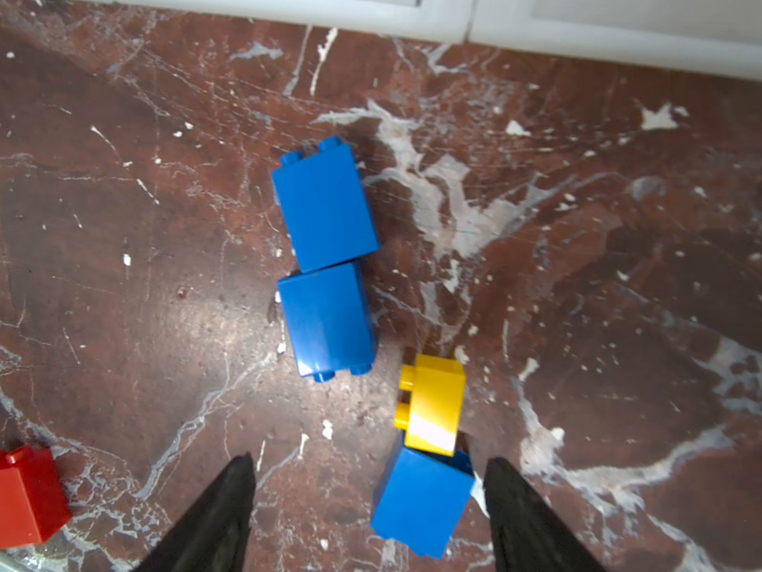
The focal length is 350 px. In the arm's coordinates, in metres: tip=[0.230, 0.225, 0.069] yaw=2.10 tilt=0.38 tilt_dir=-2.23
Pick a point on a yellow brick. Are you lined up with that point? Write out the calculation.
Yellow brick: pixel (432, 409)
Going straight down, the gripper lands at: (381, 375)
Offset right in the image ~ 0.021 m
Offset up in the image ~ -0.005 m
Image right, in the arm's axes = (cos(yaw), sin(yaw)) = (cos(2.10), sin(2.10)) = (-0.505, 0.863)
Image up, in the arm's axes = (-sin(yaw), cos(yaw)) = (-0.863, -0.505)
Move = offset right * image right + offset up * image up = 0.021 * (-0.505, 0.863) + (-0.005) * (-0.863, -0.505) = (-0.006, 0.021) m
Goal = tip + move = (0.230, 0.225) + (-0.006, 0.021) = (0.224, 0.246) m
Length of the move = sqrt((-0.006)**2 + 0.021**2) = 0.022 m
Lined up (within 0.02 m)? 0.022 >= 0.02, so no
